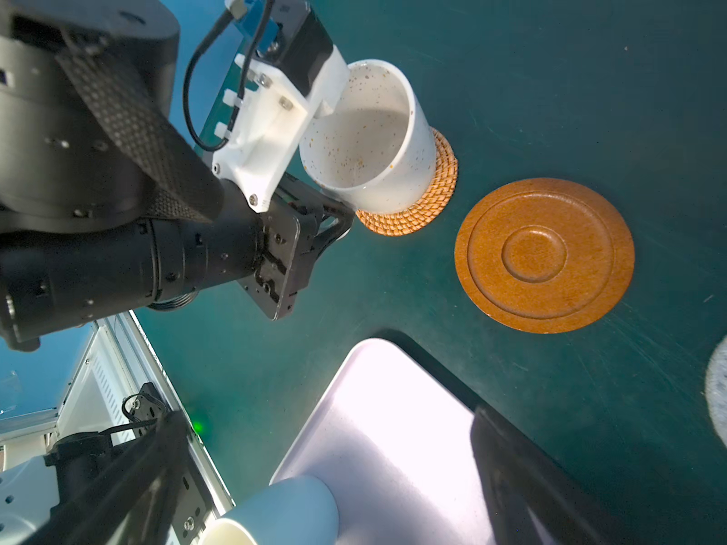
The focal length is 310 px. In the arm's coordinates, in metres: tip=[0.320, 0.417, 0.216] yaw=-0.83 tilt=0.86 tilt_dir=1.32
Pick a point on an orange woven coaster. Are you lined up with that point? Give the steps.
Orange woven coaster: pixel (427, 208)
Spot straight below the gripper: (443, 361)
Offset right in the picture ≈ -0.001 m
Offset up in the picture ≈ 0.127 m
Picture right, in the arm's axes = (cos(yaw), sin(yaw)) = (cos(-0.83), sin(-0.83)) = (0.675, -0.738)
Picture up, in the arm's axes = (-sin(yaw), cos(yaw)) = (0.738, 0.675)
Move = offset right × picture right + offset up × picture up = -0.001 × (0.675, -0.738) + 0.127 × (0.738, 0.675) = (0.093, 0.086) m
New position = tip + move = (0.320, 0.417) + (0.093, 0.086) = (0.413, 0.503) m
Distance to move = √(0.093² + 0.086²) = 0.127 m
Lined up (within 0.02 m)? 0.127 ≥ 0.02, so no
